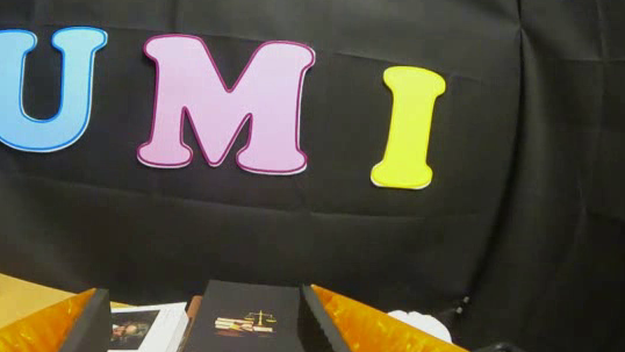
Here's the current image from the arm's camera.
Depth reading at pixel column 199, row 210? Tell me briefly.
It's 80.3 centimetres away.

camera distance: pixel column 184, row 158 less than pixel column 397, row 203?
yes

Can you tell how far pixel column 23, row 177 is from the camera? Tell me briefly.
69.5 centimetres.

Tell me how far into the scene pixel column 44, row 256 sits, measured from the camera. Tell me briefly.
It's about 73.3 centimetres away.

